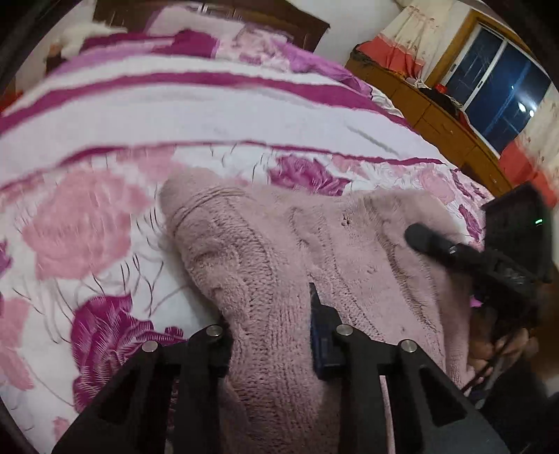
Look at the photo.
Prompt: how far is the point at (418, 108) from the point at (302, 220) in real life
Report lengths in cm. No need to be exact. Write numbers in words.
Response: One hundred ninety-six centimetres.

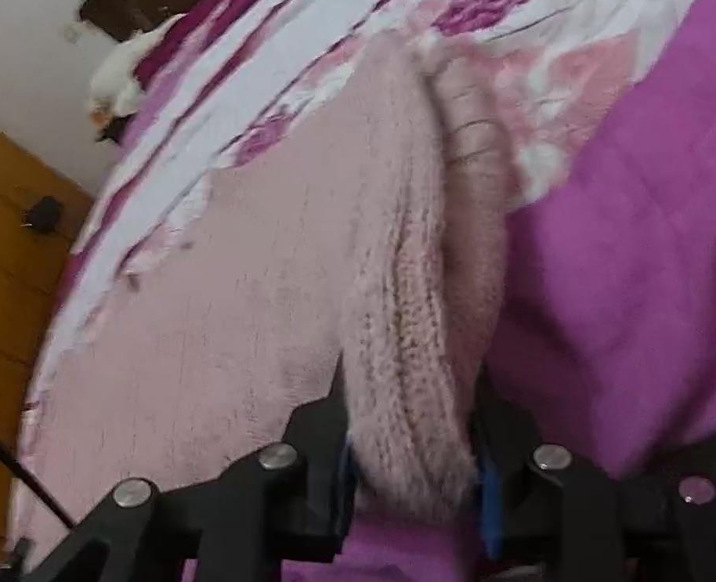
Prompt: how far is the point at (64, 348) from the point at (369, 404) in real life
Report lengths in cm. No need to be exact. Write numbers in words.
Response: Seventy-three centimetres.

